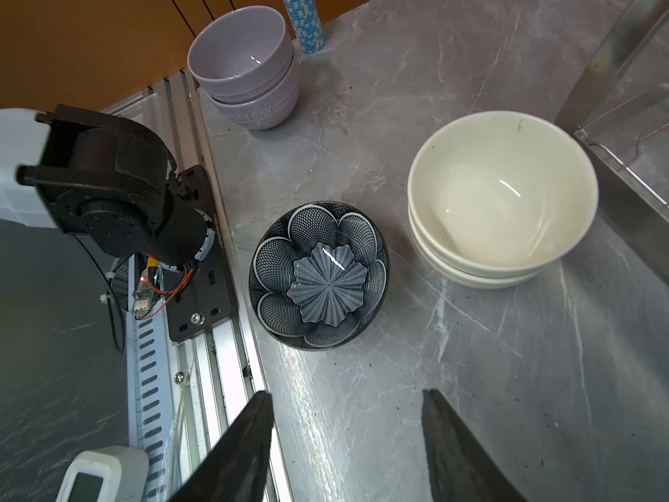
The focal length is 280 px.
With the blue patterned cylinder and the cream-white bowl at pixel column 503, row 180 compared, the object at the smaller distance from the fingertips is the cream-white bowl.
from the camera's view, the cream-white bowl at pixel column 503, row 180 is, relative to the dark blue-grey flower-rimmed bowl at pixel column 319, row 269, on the right.
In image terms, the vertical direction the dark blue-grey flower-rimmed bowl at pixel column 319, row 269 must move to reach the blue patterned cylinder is up.
